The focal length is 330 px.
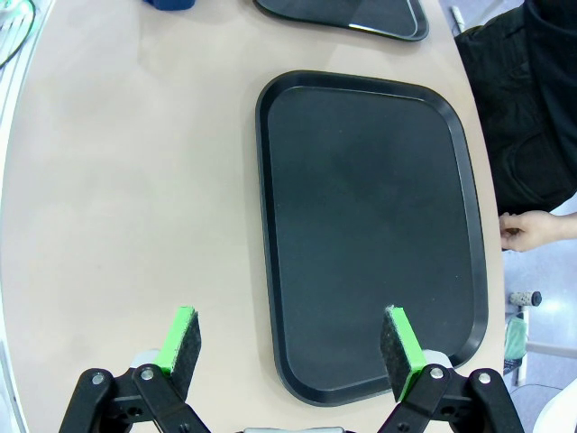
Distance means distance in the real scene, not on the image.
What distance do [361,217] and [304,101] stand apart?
137 mm

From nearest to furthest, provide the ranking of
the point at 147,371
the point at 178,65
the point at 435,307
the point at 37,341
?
the point at 147,371 → the point at 37,341 → the point at 178,65 → the point at 435,307

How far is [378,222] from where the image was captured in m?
0.332

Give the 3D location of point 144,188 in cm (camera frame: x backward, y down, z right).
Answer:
(-28.3, -3.2, -13.7)

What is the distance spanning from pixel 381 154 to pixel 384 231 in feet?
0.280

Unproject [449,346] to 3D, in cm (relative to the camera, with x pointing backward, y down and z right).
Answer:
(-33.4, 14.6, 18.7)

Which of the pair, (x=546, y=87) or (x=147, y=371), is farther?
(x=546, y=87)

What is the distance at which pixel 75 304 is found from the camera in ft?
0.824

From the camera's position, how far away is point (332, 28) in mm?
362

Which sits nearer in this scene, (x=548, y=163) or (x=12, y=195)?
(x=12, y=195)

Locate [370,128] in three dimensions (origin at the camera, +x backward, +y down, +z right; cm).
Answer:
(-34.6, -10.6, 8.8)

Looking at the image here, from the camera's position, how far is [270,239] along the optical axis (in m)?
0.294

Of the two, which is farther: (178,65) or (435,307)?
(435,307)

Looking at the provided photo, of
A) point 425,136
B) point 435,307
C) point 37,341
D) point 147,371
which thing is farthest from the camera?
point 425,136

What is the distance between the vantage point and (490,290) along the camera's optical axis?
364 mm

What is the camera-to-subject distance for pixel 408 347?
100mm

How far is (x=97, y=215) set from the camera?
0.882 feet

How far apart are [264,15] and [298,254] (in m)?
0.289

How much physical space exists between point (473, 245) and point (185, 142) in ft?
1.153

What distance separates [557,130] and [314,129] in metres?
0.348

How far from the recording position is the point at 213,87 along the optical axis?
313 millimetres

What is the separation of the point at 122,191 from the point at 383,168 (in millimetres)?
271

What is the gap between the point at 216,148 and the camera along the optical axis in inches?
12.01
